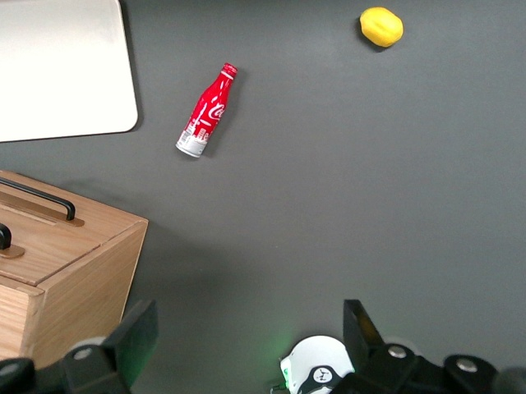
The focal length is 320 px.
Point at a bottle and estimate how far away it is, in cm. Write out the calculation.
Position in the image: (209, 110)
Edges: (186, 153), (231, 65)
Span in pixels = sqrt((231 - 186)^2 + (153 - 65)^2) = 99 px
Real span: about 18.7 cm
Distance from the camera = focal length * real span / span in pixels = 320 * 18.7 / 99 = 60.4 cm
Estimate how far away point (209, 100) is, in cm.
58.7
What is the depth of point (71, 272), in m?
0.427
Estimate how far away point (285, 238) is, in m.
0.685
